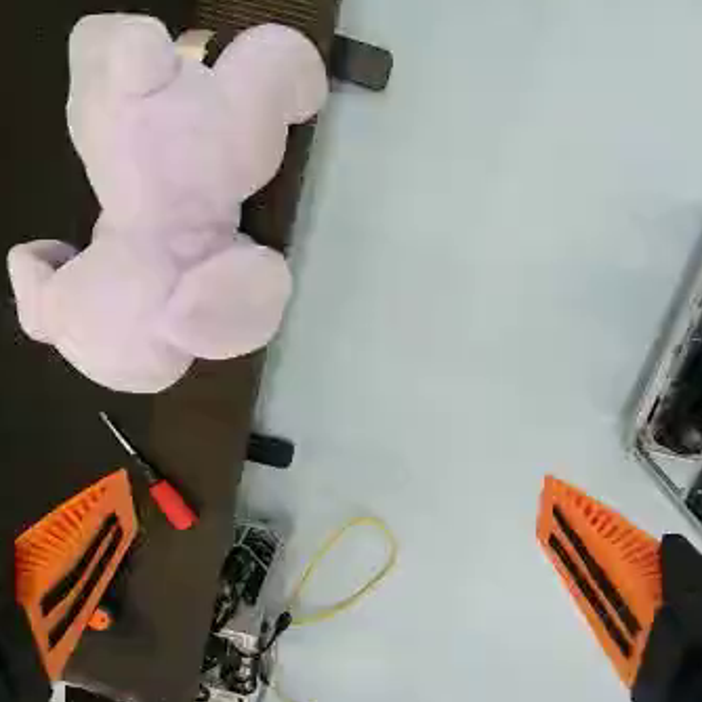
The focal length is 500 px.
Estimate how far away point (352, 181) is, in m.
1.035
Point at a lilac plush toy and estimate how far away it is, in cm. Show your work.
Location: (179, 139)
Opposite edges: (127, 389), (189, 59)
Apparent size = sqrt((189 - 127)^2 + (389 - 59)^2) = 336 px
Physical size: about 23.2 cm
Distance = focal length * physical size / apparent size = 500 * 23.2 / 336 = 34.5 cm
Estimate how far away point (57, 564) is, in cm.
13.2
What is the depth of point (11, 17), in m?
0.443
